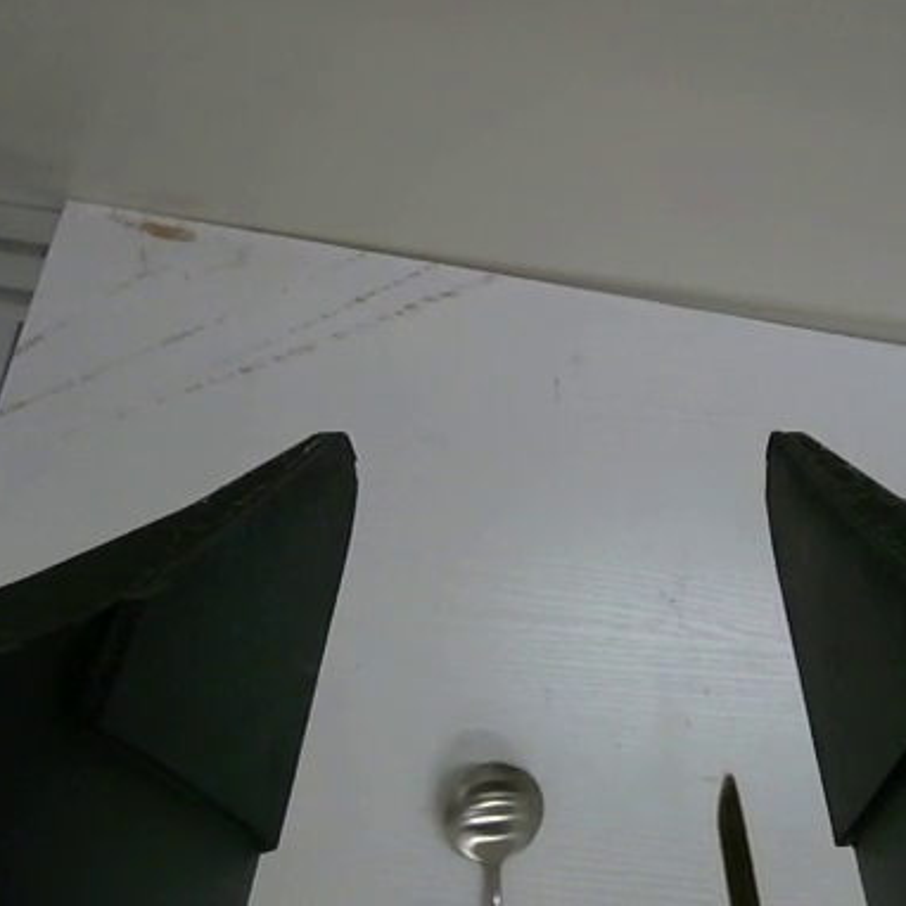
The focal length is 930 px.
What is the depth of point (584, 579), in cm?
51.6
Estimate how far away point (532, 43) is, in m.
0.36
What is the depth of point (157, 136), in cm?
44.9
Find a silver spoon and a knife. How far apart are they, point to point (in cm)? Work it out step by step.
Silver spoon: at (492, 817), depth ≈ 44.5 cm
Knife: at (729, 817), depth ≈ 48.9 cm
Gap across the image ≈ 12.3 cm
Depth gap = 48.9 - 44.5 = 4.4 cm
Straight-line distance = √(gap across the image² + depth gap²) = √(12.3² + 4.4²) = 13.1 cm
